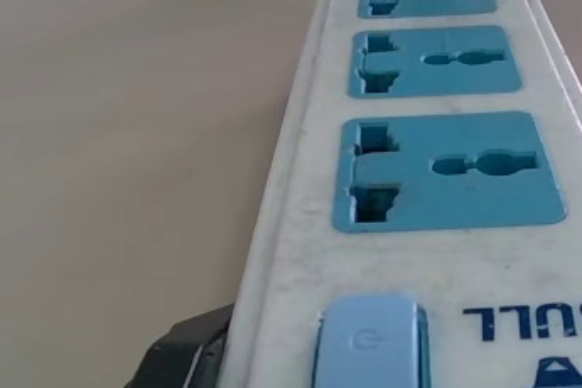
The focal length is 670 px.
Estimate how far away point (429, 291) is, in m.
0.08
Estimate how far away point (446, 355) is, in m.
0.07
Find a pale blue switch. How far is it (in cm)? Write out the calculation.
Position in the image: (368, 375)
Edges: (316, 365), (419, 365)
Apparent size = 419 - 316 = 103 px
Actual size ≈ 1.1 cm
Distance from the camera = focal length × actual size / apparent size = 670 × 1.1 / 103 = 7.2 cm
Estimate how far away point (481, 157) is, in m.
0.11
